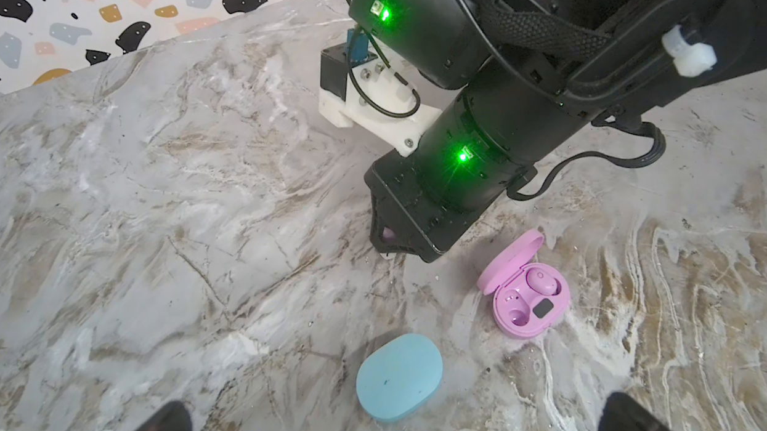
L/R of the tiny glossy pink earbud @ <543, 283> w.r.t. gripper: Right
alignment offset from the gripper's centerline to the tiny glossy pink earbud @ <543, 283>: 111 millimetres right / 104 millimetres down
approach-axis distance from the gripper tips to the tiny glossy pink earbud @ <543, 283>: 176 millimetres
